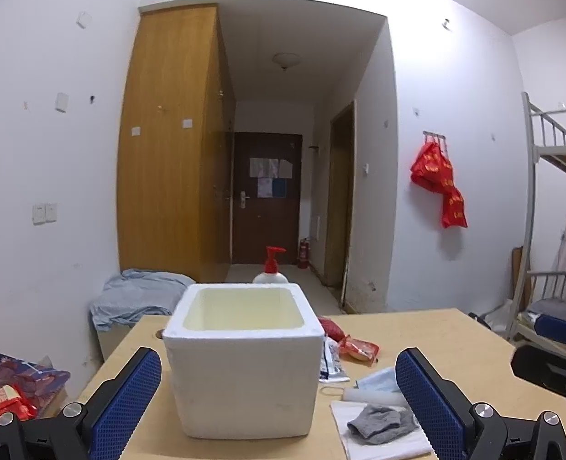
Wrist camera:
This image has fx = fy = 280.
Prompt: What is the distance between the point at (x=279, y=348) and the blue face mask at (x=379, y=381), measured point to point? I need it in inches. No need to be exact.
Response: Approximately 9 inches

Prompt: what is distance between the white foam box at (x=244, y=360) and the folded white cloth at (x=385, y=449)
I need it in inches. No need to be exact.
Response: Approximately 9 inches

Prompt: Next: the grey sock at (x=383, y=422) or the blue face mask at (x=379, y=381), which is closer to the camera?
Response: The grey sock

